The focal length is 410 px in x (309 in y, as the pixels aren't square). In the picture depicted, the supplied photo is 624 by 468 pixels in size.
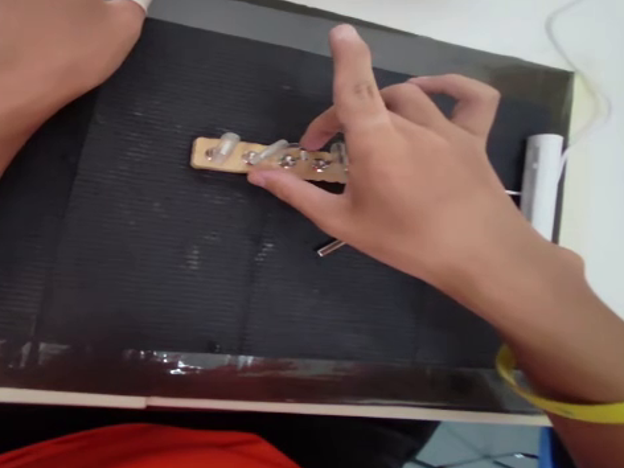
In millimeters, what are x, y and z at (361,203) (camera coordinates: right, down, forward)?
(20, -19, 201)

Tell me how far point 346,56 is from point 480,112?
0.234 feet

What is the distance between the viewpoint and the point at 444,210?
191mm

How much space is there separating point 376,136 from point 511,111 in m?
0.20

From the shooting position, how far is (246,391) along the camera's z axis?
25.5 cm

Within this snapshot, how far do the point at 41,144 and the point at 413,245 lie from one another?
0.20 m

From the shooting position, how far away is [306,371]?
0.27 meters

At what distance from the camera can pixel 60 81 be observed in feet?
0.52

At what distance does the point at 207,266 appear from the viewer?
237 mm

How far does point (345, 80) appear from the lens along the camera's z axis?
0.18m

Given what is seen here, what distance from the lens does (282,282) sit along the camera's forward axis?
26.1 centimetres

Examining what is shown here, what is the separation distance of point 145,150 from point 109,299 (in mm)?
112

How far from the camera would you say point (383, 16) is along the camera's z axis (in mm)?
283

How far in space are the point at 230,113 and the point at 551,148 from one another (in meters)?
0.22

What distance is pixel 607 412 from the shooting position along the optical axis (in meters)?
0.23

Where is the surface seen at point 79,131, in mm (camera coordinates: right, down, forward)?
(-124, -73, 194)

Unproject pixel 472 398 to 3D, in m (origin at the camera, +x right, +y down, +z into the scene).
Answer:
(0.096, 0.138, 0.329)
